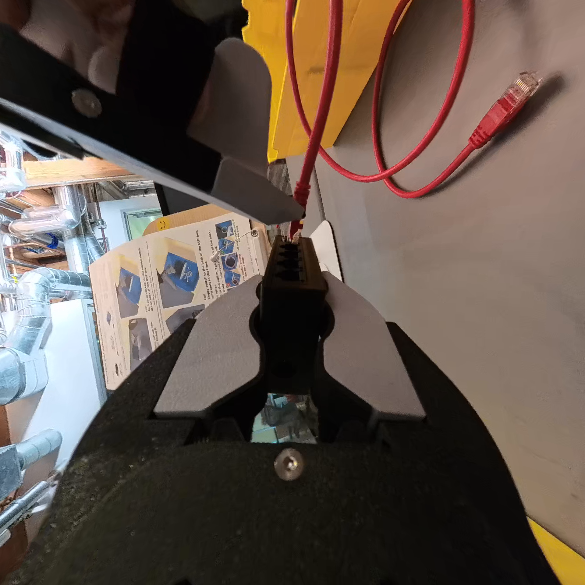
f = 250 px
How far is the point at (17,303) from where the picture was taken?
[1] 11.7 ft
[2] 19.6 ft
[3] 4.2 ft
[4] 7.0 ft

4

Which of the point at (80,69) and the point at (366,234) is at the greater distance from the camera?
[1] the point at (80,69)
[2] the point at (366,234)

2

Check which of the point at (18,250) and the point at (59,342) is farther from the camera.
[1] the point at (59,342)
[2] the point at (18,250)

2

Say how far the point at (17,303) is from the point at (366,234).
[1] 2.7 ft
[2] 10.1 ft
[3] 1.4 ft
[4] 5.2 ft

2

How far do you reckon the point at (80,69) is from the point at (62,231)?
[1] 32.7 ft
[2] 8.5 ft
[3] 13.3 ft
[4] 20.8 ft

3

